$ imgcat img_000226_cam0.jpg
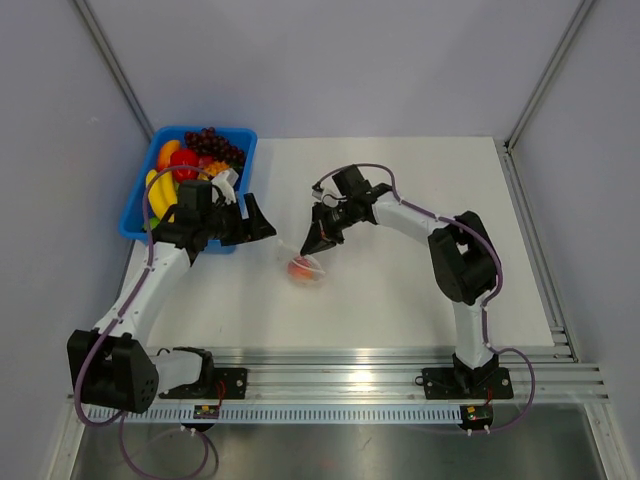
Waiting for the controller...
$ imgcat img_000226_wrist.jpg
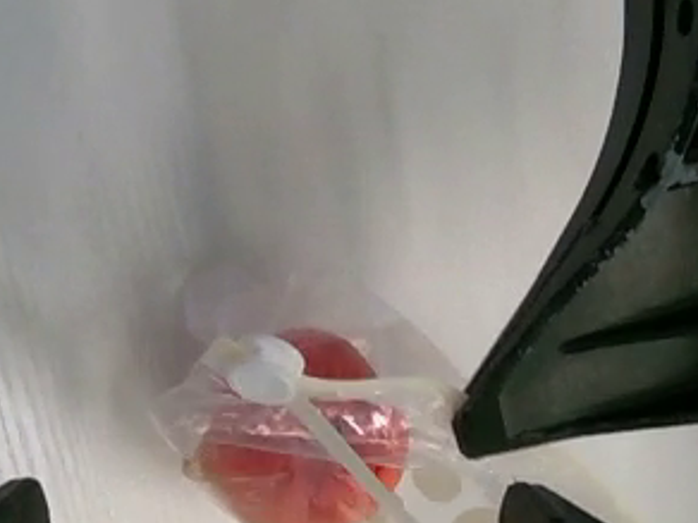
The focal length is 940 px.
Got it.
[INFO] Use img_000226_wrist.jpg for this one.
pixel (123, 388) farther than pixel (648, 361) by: 7 cm.
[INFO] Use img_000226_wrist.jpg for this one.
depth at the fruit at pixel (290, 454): 25 cm.
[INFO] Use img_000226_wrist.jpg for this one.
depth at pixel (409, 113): 38 cm.
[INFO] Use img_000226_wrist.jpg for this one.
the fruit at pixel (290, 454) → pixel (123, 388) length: 8 cm.
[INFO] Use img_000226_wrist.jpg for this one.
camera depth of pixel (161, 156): 31 cm.
